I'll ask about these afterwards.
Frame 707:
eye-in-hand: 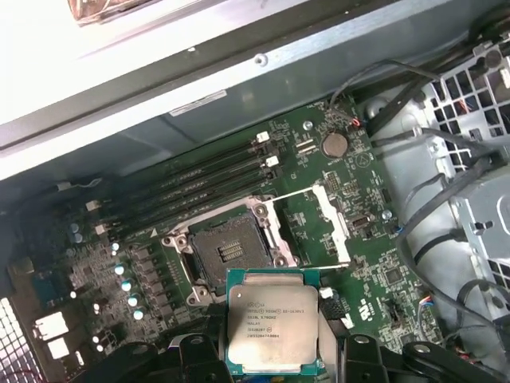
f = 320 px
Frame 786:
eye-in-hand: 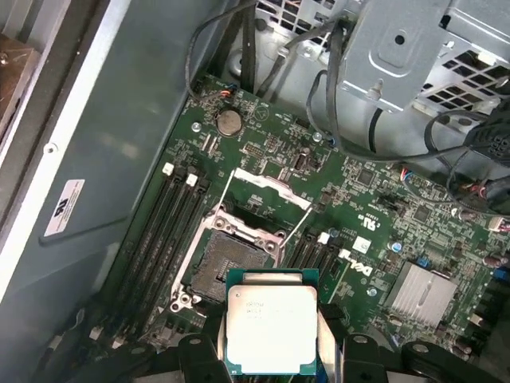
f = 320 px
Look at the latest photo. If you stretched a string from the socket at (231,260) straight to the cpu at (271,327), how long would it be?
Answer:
about 125 millimeters
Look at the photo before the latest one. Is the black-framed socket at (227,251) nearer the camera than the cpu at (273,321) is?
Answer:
no
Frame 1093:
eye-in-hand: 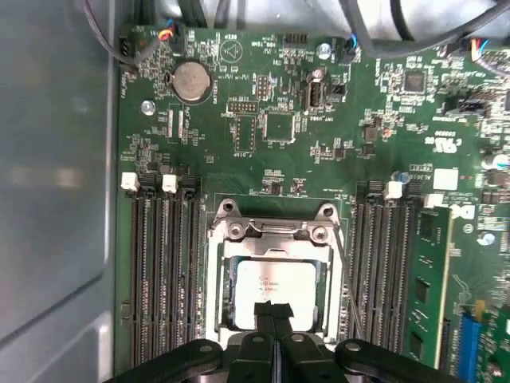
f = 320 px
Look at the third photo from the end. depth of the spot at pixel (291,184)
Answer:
about 270 millimeters
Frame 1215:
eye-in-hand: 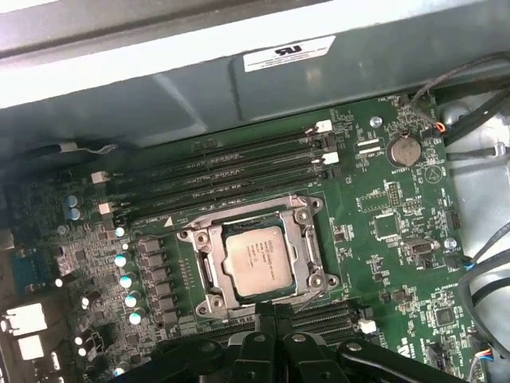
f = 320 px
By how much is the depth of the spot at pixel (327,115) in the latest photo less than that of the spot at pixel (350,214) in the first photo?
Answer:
52 millimeters
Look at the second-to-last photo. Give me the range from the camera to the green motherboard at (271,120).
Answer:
about 176 millimeters
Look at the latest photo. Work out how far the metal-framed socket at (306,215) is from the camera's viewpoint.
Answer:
about 215 millimeters
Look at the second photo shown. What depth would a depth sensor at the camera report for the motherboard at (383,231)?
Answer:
about 272 millimeters
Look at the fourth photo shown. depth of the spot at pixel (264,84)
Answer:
about 139 millimeters
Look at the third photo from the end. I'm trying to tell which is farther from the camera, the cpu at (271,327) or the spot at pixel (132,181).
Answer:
the spot at pixel (132,181)
